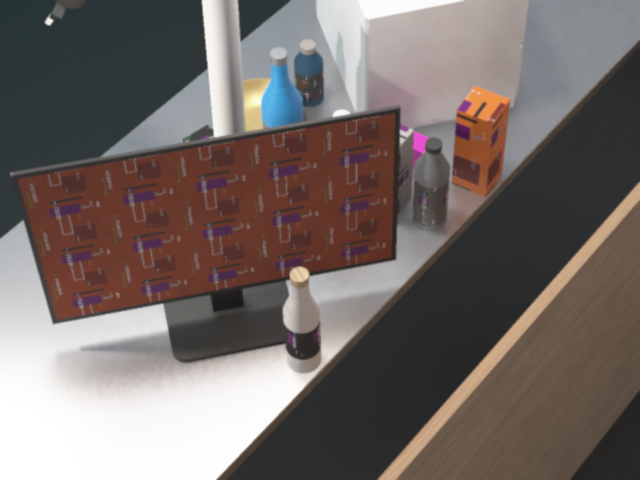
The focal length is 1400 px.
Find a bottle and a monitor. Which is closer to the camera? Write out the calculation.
Bottle: at (309, 74), depth ≈ 271.6 cm
Monitor: at (215, 226), depth ≈ 226.4 cm
Compare the depths: 226.4 < 271.6
Closer to the camera: monitor
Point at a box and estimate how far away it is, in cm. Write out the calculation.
Position in the image: (480, 140)
Endpoints: (455, 138), (504, 144)
Apparent span = √((504 - 455)² + (144 - 138)²) = 49 px
Actual span ≈ 9.3 cm
Depth = focal length · actual span / apparent span = 1400 · 9.3 / 49 = 265.7 cm
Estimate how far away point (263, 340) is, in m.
2.406
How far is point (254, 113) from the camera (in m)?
2.770
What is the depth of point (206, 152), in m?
2.132
